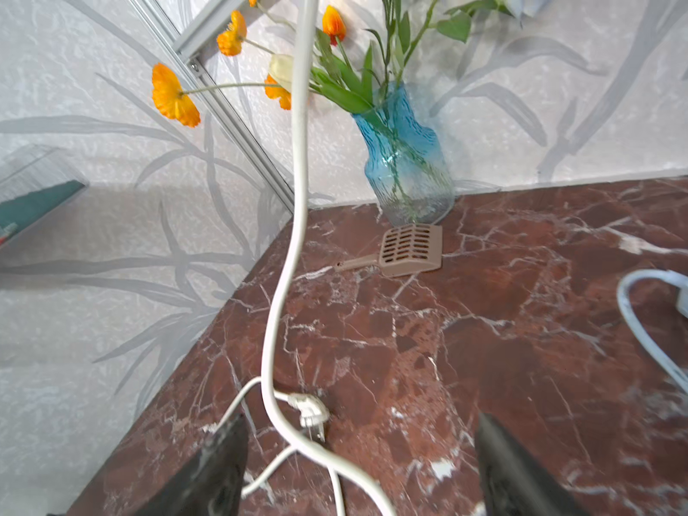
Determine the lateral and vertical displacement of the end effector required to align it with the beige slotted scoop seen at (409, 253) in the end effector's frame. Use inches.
You'd move 2.9 in to the right and 3.8 in down.
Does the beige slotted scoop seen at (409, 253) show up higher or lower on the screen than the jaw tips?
In the shot, the beige slotted scoop seen at (409, 253) appears higher than the jaw tips.
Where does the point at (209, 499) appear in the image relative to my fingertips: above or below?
In the image, the point at (209, 499) is below the fingertips.
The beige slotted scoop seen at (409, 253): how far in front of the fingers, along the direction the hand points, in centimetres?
The beige slotted scoop seen at (409, 253): 33.0 cm.
